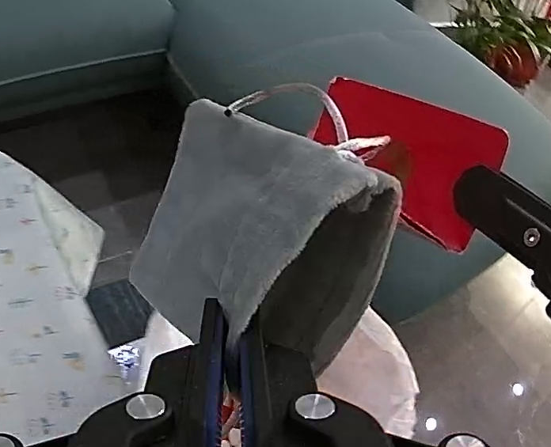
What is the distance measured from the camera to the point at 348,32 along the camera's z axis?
3.250 ft

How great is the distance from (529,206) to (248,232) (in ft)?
0.271

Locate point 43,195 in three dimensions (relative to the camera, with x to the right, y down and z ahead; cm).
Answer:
(-28.8, -3.2, 56.1)

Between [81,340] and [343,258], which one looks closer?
[343,258]

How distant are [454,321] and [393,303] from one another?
0.529 meters

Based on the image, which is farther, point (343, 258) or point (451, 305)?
point (451, 305)

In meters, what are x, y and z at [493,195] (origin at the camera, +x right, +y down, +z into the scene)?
(0.069, -0.008, 0.143)

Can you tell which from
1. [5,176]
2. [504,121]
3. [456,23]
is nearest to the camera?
[5,176]

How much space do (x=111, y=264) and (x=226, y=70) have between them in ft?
1.508

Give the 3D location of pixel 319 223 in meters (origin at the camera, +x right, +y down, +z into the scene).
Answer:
(0.011, 0.000, 0.117)

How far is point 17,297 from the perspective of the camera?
1.350ft

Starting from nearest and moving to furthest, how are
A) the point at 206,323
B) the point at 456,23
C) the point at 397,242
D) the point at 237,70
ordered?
the point at 206,323
the point at 397,242
the point at 237,70
the point at 456,23

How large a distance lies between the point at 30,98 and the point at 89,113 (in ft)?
1.206

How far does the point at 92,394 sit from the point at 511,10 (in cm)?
200.1

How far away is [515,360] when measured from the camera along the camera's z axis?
1093mm

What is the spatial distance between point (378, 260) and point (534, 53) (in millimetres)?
1838

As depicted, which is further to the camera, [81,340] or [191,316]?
[81,340]

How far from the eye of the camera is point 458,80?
1002 millimetres

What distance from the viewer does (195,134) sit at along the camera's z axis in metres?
0.144

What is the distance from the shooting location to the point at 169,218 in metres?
0.141

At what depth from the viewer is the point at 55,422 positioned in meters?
0.351

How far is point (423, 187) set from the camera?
0.167 meters

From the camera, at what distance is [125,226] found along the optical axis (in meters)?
1.044
